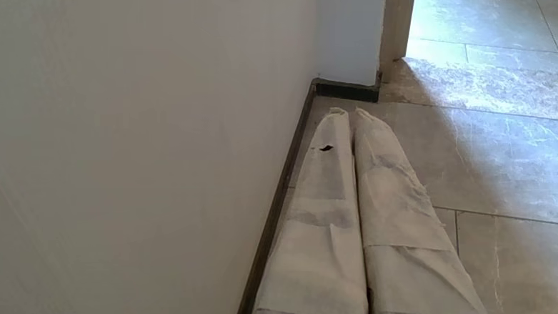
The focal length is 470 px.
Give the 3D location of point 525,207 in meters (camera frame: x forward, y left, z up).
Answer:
(0.966, -0.529, -0.107)

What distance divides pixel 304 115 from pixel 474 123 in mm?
447

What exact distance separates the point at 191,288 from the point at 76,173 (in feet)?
0.911

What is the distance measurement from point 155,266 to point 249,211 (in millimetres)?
344

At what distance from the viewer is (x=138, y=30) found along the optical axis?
0.346m

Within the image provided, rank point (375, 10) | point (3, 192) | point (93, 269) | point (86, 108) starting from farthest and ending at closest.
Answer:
1. point (375, 10)
2. point (93, 269)
3. point (86, 108)
4. point (3, 192)

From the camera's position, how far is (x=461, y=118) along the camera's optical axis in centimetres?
120.0

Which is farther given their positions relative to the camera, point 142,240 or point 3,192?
point 142,240

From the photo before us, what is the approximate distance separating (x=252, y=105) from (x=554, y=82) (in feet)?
3.459

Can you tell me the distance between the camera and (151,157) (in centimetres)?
39.5

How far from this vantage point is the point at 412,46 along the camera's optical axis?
4.864ft

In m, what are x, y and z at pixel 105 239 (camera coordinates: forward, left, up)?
(0.342, 0.125, -0.059)

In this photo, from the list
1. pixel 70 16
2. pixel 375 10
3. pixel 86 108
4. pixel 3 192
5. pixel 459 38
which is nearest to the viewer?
pixel 3 192

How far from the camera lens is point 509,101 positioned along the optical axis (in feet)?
4.092

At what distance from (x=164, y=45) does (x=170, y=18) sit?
24mm

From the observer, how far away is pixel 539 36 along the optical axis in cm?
152.1

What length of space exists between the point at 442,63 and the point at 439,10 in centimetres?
38.6

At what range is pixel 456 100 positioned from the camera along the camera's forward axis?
125.5 centimetres

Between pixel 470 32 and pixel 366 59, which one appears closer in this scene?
pixel 366 59

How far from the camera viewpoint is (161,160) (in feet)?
1.359

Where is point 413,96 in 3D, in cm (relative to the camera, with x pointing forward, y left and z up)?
(127.7, -37.6, 17.0)

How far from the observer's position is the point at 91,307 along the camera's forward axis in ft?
1.101

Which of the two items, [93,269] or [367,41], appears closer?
[93,269]
